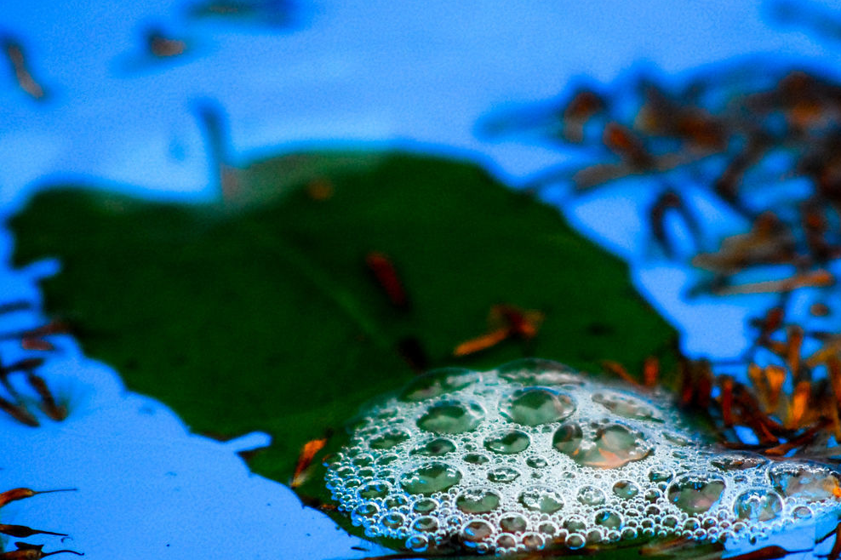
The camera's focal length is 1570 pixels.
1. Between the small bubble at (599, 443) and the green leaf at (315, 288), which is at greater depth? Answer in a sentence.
Comparing the green leaf at (315, 288) and the small bubble at (599, 443), the more distant object is the green leaf.
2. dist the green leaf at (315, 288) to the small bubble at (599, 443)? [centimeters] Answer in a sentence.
The distance separating the green leaf at (315, 288) and the small bubble at (599, 443) is roughly 4.2 centimeters.
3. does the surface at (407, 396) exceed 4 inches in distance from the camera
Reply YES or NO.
YES
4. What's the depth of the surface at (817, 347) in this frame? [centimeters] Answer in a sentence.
The surface at (817, 347) sits 15.9 centimeters from the camera.
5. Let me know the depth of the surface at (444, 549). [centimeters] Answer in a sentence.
From where the picture was taken, the surface at (444, 549) is about 13.4 centimeters away.
